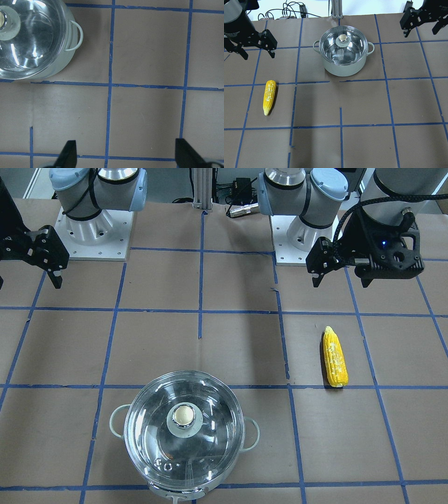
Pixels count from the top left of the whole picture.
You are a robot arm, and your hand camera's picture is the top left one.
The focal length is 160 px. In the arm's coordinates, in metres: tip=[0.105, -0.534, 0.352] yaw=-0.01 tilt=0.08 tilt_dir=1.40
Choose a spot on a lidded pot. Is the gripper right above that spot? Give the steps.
Lidded pot: pixel (67, 52)
Where the gripper would land: (116, 100)
Error right in the picture ~ -0.119 m
Error up in the picture ~ 0.133 m
Picture right, in the arm's axes = (cos(yaw), sin(yaw)) = (cos(-0.01), sin(-0.01)) = (1.000, -0.010)
Picture up, in the arm's axes = (-sin(yaw), cos(yaw)) = (0.010, 1.000)
Move = error right * picture right + error up * picture up = -0.119 * (1.000, -0.010) + 0.133 * (0.010, 1.000) = (-0.118, 0.134) m
Target = tip + move = (0.105, -0.534) + (-0.118, 0.134) = (-0.013, -0.400) m
Distance to move = sqrt((-0.118)**2 + 0.134**2) = 0.179 m
Lined up (within 0.02 m)? 0.179 >= 0.02, so no
